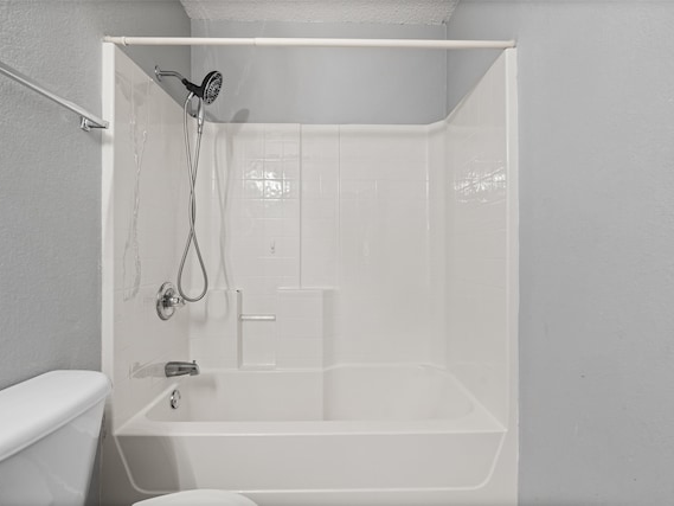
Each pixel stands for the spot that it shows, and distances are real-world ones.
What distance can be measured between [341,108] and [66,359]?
174 cm

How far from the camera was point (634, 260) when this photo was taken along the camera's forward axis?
0.85 meters

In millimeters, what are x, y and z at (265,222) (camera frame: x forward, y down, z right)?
(2286, -164, -378)

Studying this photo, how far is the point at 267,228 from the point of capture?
2.29 metres

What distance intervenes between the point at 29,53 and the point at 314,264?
149cm

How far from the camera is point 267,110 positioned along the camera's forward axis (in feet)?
7.58

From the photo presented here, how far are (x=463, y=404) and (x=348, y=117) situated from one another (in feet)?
5.07

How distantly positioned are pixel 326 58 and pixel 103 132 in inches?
52.0

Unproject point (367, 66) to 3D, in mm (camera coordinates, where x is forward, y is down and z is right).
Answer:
(2340, -1017, 169)

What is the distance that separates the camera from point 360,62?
92.0 inches

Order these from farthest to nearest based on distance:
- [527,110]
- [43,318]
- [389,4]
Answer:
[389,4]
[527,110]
[43,318]

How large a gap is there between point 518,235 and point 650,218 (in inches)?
23.1

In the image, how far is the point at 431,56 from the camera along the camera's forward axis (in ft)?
7.73

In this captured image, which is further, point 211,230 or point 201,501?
point 211,230

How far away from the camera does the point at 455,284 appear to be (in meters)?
2.02

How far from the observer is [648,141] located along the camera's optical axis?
82cm

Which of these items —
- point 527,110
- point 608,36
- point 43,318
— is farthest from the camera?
point 527,110

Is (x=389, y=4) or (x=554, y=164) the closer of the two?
(x=554, y=164)

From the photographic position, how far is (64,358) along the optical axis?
122 centimetres

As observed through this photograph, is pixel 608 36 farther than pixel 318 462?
No

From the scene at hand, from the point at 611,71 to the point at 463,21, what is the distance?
129 cm

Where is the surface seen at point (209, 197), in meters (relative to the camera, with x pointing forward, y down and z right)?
(2.30, -0.30, -0.68)

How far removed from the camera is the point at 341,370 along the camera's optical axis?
2.25m
